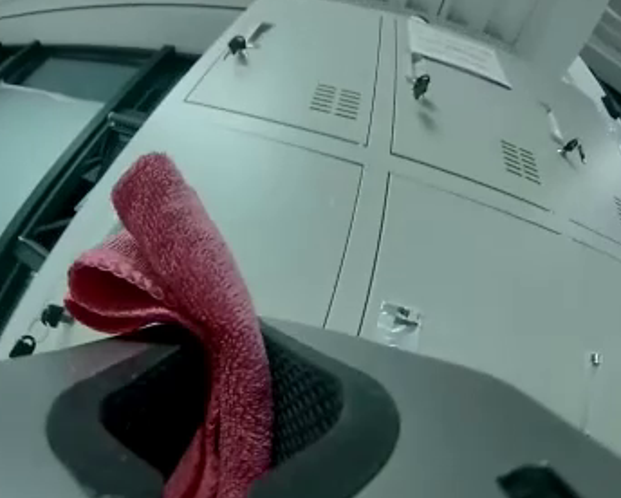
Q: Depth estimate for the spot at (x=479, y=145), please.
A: Close to 36 cm.
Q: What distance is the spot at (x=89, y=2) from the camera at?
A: Its depth is about 103 cm.
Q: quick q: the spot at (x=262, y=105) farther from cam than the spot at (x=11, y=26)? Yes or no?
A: No.
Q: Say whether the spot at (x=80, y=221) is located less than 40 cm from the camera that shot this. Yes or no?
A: Yes.
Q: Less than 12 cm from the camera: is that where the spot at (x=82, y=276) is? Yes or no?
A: Yes.
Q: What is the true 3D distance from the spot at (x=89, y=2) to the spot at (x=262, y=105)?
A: roughly 229 cm
